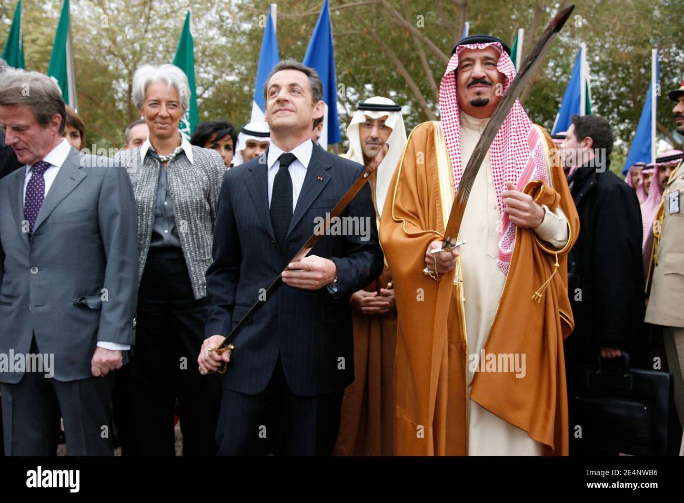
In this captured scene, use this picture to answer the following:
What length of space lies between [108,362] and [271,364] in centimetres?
86

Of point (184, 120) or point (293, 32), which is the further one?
point (293, 32)

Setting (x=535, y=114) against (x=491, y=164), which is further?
(x=535, y=114)

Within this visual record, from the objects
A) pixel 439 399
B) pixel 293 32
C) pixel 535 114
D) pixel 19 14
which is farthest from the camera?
pixel 535 114

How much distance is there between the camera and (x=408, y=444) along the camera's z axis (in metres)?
2.81

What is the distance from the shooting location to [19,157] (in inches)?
121

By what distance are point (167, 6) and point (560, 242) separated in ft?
45.9

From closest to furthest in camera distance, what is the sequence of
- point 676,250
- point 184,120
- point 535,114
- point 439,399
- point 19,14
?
point 439,399, point 676,250, point 184,120, point 19,14, point 535,114

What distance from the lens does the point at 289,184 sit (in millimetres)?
2818

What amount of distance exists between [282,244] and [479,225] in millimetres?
962

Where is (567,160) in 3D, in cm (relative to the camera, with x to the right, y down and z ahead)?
(159, -64, 441)

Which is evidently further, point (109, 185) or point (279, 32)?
point (279, 32)

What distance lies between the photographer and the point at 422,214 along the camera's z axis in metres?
2.99

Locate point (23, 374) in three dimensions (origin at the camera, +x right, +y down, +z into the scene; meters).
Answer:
(-1.50, 0.58, 2.96)

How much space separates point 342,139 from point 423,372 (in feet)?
41.7

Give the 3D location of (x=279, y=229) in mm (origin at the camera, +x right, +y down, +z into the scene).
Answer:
(-275, -98, 2748)

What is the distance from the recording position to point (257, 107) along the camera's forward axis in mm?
6000

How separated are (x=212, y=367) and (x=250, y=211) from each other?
0.70 m

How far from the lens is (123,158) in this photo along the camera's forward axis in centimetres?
370

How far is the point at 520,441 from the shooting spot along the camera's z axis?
9.34 ft

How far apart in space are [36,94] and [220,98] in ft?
37.6

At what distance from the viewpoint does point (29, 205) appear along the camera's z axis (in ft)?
10.1

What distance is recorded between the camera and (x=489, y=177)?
3.11 meters
